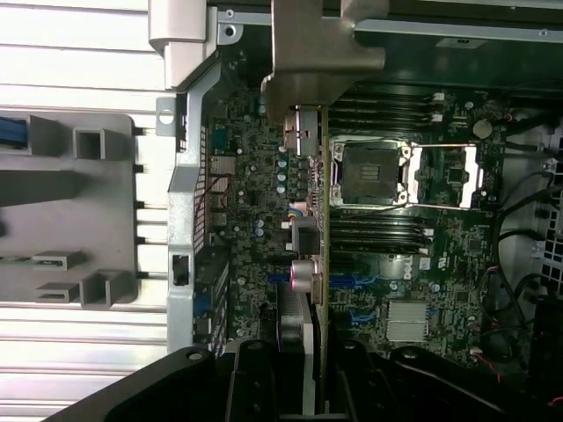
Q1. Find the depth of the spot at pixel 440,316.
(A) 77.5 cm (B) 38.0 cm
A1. B

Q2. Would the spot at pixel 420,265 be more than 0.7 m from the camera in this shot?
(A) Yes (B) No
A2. B

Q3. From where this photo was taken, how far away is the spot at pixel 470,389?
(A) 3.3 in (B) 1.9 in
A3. A

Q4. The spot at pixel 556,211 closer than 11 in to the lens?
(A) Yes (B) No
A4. B

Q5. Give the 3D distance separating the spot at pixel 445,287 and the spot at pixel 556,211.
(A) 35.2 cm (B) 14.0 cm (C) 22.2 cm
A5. B

